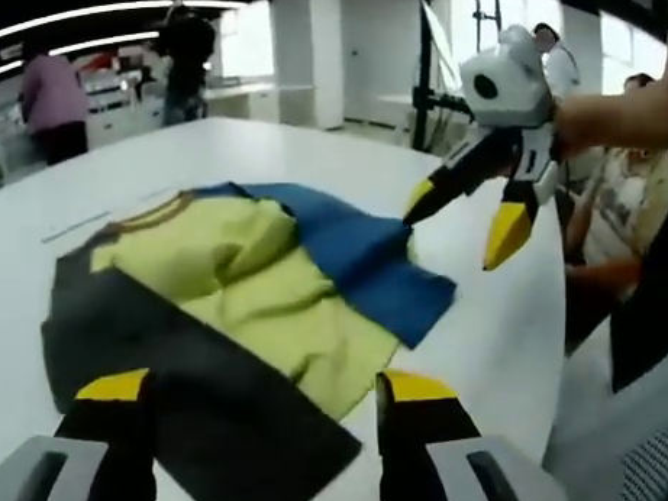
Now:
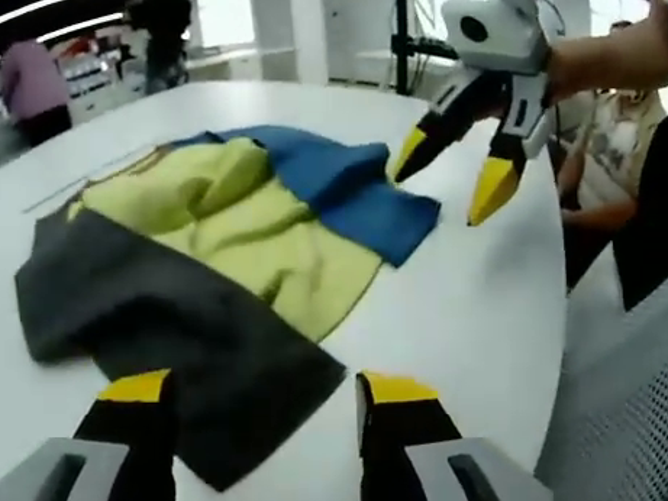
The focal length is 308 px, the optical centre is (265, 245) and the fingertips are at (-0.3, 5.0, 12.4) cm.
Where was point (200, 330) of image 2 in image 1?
[231, 408]
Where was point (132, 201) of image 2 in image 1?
[163, 266]
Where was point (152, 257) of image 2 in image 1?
[180, 327]
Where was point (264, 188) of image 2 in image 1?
[290, 258]
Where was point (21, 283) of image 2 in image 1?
[47, 336]
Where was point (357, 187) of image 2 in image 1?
[379, 265]
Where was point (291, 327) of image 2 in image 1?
[315, 406]
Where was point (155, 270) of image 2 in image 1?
[183, 342]
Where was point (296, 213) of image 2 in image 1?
[321, 289]
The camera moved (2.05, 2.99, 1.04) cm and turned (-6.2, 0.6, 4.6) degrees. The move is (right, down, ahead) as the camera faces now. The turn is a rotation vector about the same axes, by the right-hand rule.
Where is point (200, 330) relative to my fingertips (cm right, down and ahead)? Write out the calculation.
Same point in image 1: (231, 408)
Lens distortion: noticeable, but triangulation still works here
Corrected for the turn = (231, 408) rotated by (6.2, -0.6, -4.6) degrees = (241, 370)
Shift in x = 241 - 200 = 41 px
Pixels from centre = 241 - 265 = -24 px
Depth = (focal length · move right - pixels from centre · move ahead) / shift = (308 · 2.05 - (-24) · 1.04) / 41 = (631.4 - (-24.96)) / 41 = 656.36 / 41 = 16.0 cm
Right of the camera ≈ -3.5 cm
Down from the camera ≈ 4.7 cm
Offset = (right, down, depth) - fingertips = (-3.5, 4.7, 16.0) - (-0.3, 5.0, 12.4) = (-3.2, -0.3, 3.6) cm
Between the fingers? no
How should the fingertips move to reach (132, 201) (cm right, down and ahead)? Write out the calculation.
Same point in image 1: (163, 266)
Lens distortion: too large to triangulate
Depth by eye ≈ 21.3 cm
Right of the camera ≈ -9.9 cm
Down from the camera ≈ -3.2 cm
Offset = (right, down, depth) - fingertips = (-9.9, -3.2, 21.3) - (-0.3, 5.0, 12.4) = (-9.6, -8.2, 8.9) cm
Between the fingers? no
